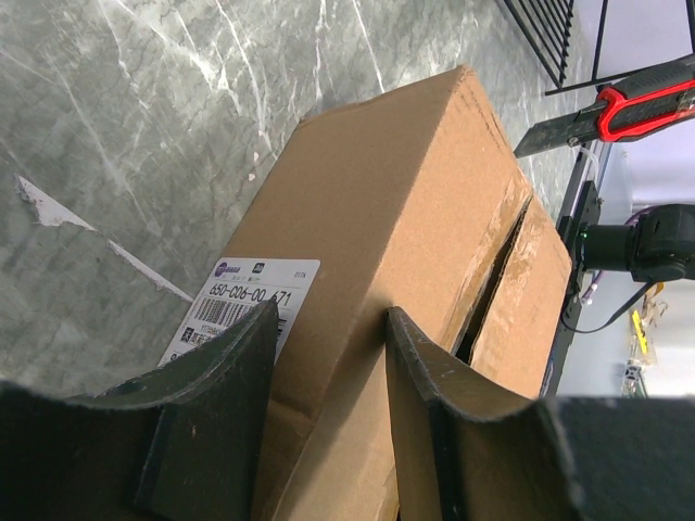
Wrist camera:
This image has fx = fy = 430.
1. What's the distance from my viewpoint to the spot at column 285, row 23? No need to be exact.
0.23 meters
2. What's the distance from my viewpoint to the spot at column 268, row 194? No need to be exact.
0.21 meters
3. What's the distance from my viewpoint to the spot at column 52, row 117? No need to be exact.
0.16 meters
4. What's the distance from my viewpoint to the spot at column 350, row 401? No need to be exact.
0.14 meters
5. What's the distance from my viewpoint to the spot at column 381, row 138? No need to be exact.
0.18 meters
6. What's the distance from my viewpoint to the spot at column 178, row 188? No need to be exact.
0.19 meters
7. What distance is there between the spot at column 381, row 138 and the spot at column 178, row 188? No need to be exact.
0.09 meters
